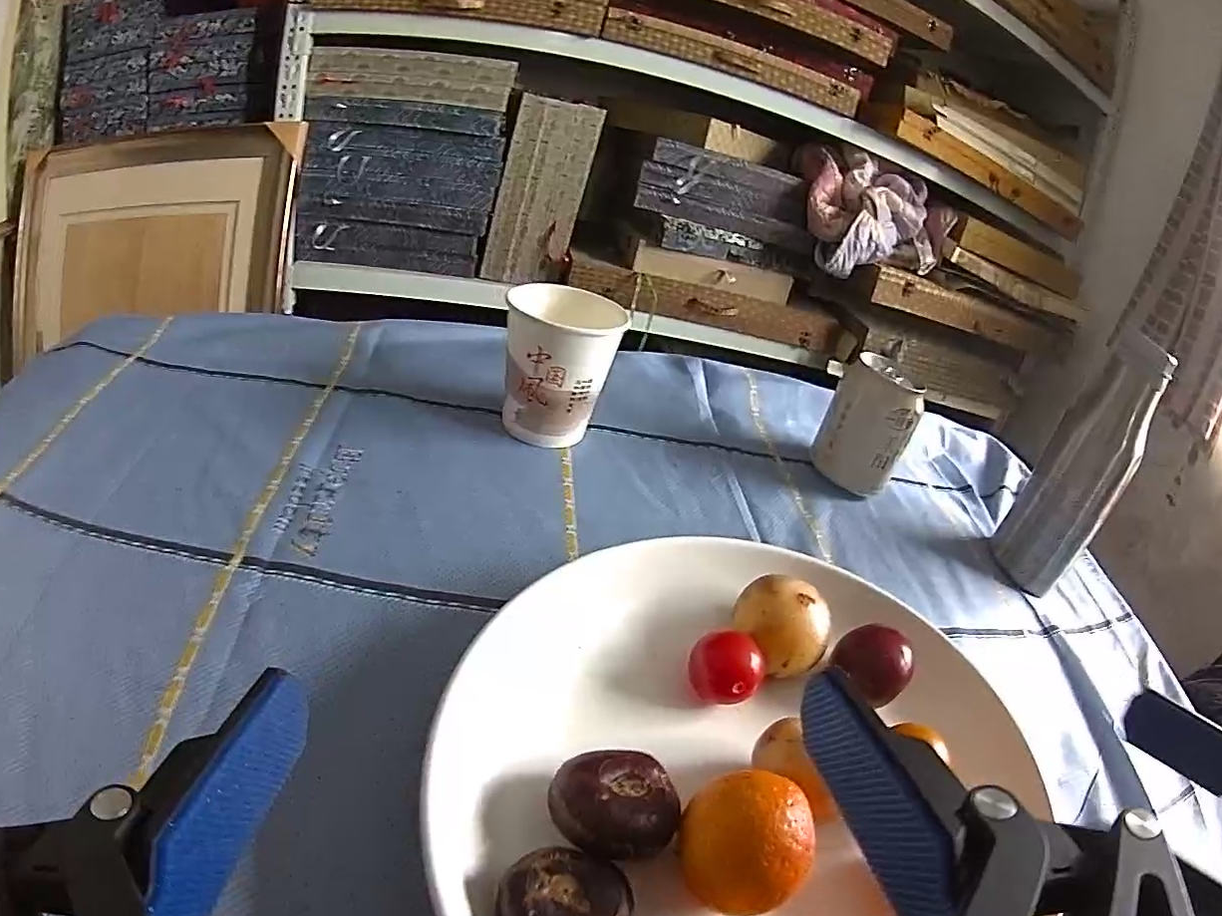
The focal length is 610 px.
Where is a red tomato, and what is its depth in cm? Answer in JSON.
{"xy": [724, 660], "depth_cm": 22.2}
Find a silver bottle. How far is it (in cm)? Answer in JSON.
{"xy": [1068, 498], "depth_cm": 32.3}
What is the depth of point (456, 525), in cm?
30.2
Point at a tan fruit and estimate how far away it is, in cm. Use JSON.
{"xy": [779, 751], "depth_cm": 18.4}
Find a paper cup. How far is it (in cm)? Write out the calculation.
Position in the image: (563, 332)
Endpoints: (506, 363), (609, 367)
Apparent size = √((609 − 506)² + (367 − 363)²) = 103 px
Real size ≈ 5.9 cm
Distance = focal length × real size / apparent size = 610 × 5.9 / 103 = 34.9 cm
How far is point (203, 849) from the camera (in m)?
0.066
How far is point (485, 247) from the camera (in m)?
1.156
